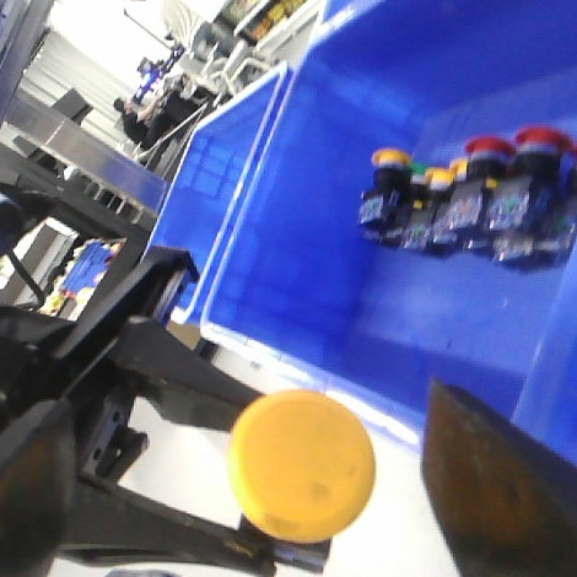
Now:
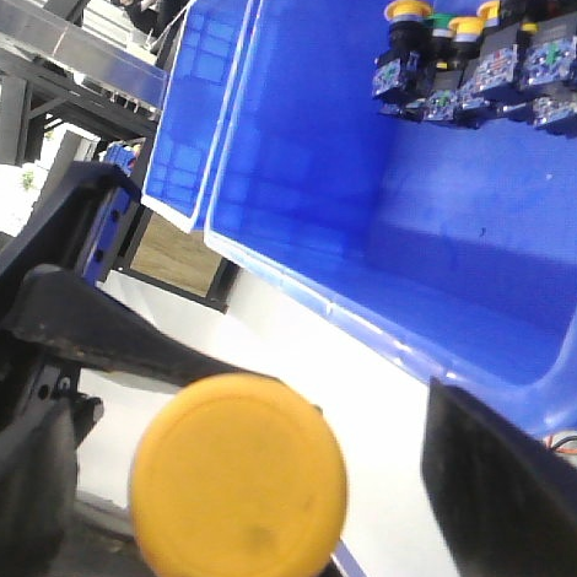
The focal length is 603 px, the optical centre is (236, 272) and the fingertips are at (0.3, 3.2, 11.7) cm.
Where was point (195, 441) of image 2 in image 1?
[274, 425]
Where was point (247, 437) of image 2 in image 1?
[309, 426]
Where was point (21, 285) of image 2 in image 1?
[122, 327]
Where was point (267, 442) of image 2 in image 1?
[323, 430]
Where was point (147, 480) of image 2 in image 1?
[242, 451]
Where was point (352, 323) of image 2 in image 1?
[346, 399]
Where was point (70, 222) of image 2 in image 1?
[148, 290]
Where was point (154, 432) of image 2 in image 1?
[244, 417]
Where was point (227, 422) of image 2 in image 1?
[295, 415]
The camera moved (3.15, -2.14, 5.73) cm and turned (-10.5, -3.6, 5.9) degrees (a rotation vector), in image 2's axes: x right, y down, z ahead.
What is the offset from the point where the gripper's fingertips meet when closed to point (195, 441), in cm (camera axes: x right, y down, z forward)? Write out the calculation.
Same point in image 1: (274, 425)
Lens distortion: small
Without the rotation = (274, 425) rotated by (10.5, 3.6, -5.9) degrees = (320, 306)
Shift in y = 306 − 441 = -135 px
Pixels from centre = 306 − 272 = 34 px
Depth = (focal length × move down − pixels from centre × move ahead) ÷ shift = (603 × (-2.14) − 34 × 5.73) ÷ (-135) = (-1290.42 − 194.82) ÷ (-135) = -1485.24 ÷ (-135) = 11.0 cm
Right of the camera = (x − centre x) × depth ÷ focal length = (195 − 236) × 11.0 ÷ 603 = -0.7 cm
Down from the camera = (y − centre y) × depth ÷ focal length = (441 − 272) × 11.0 ÷ 603 = 3.1 cm
From the fingertips = (right, down, depth) − fingertips = (-0.7, 3.1, 11.0) − (0.3, 3.2, 11.7) = (-1.0, -0.1, -0.7) cm
Would closing now pinch that exact spot? yes
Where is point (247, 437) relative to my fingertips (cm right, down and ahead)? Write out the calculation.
Same point in image 1: (309, 426)
Lens distortion: small
Without the rotation = (309, 426) rotated by (10.5, 3.6, -5.9) degrees = (355, 303)
Shift in y = 303 − 437 = -134 px
Pixels from centre = 303 − 272 = 31 px
Depth = (focal length × move down − pixels from centre × move ahead) ÷ shift = (603 × (-2.14) − 31 × 5.73) ÷ (-134) = (-1290.42 − 177.63) ÷ (-134) = -1468.05 ÷ (-134) = 11.0 cm
Right of the camera = (x − centre x) × depth ÷ focal length = (247 − 236) × 11.0 ÷ 603 = 0.2 cm
Down from the camera = (y − centre y) × depth ÷ focal length = (437 − 272) × 11.0 ÷ 603 = 3.0 cm
From the fingertips = (right, down, depth) − fingertips = (0.2, 3.0, 11.0) − (0.3, 3.2, 11.7) = (-0.1, -0.2, -0.7) cm
Would closing now pinch that exact spot? yes
